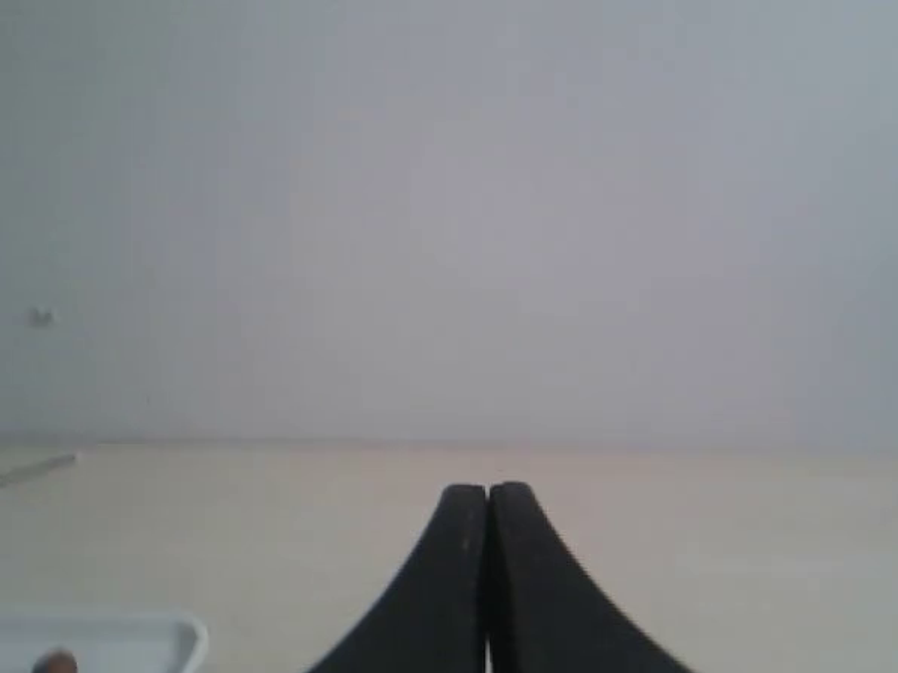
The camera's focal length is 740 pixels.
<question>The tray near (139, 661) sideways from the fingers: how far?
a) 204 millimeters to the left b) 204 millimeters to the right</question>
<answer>a</answer>
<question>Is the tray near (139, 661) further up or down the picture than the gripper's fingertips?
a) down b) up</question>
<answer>a</answer>
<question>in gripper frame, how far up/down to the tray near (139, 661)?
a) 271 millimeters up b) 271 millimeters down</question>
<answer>b</answer>
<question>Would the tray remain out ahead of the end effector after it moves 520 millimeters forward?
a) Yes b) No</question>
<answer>b</answer>
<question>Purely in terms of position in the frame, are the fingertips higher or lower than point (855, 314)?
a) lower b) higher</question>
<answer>a</answer>
